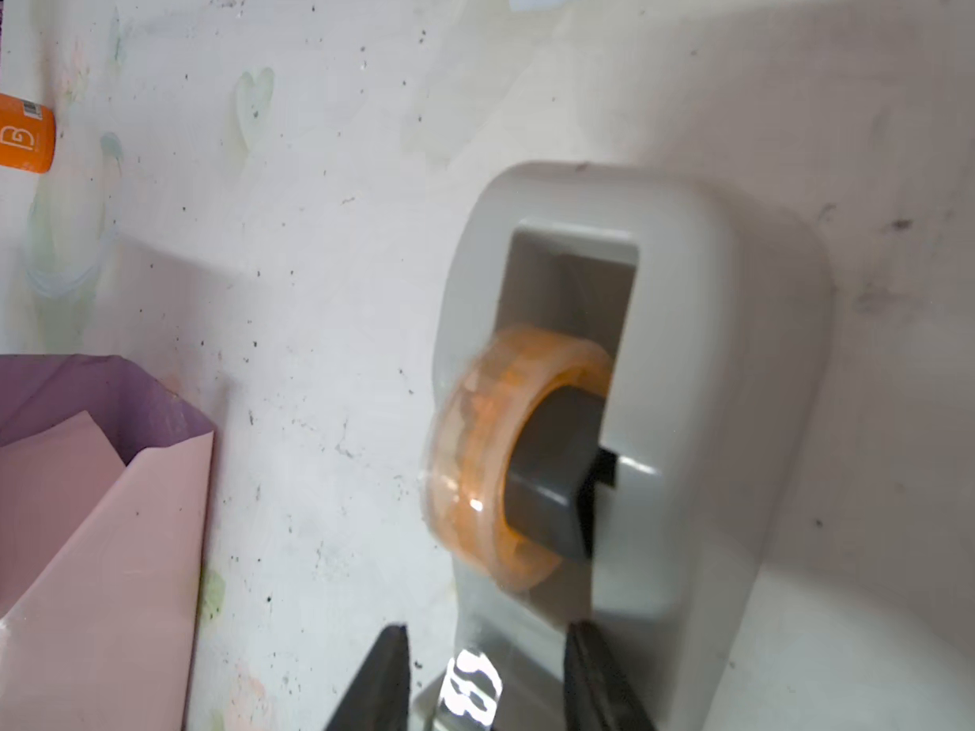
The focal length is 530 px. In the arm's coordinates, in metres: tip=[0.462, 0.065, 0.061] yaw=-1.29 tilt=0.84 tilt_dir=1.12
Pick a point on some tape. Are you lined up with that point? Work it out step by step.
Tape: at (470, 691)
Where the gripper would land, going straight down: (521, 630)
Offset right in the image ≈ -0.011 m
Offset up in the image ≈ -0.013 m
Image right, in the arm's axes = (cos(yaw), sin(yaw)) = (cos(-1.29), sin(-1.29)) = (0.277, -0.961)
Image up, in the arm's axes = (-sin(yaw), cos(yaw)) = (0.961, 0.277)
Move = offset right × image right + offset up × image up = -0.011 × (0.277, -0.961) + (-0.013) × (0.961, 0.277) = (-0.016, 0.007) m
New position = tip + move = (0.462, 0.065) + (-0.016, 0.007) = (0.446, 0.072) m
Distance to move = √((-0.016)² + 0.007²) = 0.017 m
Lined up (within 0.02 m)? 0.017 < 0.02, so yes
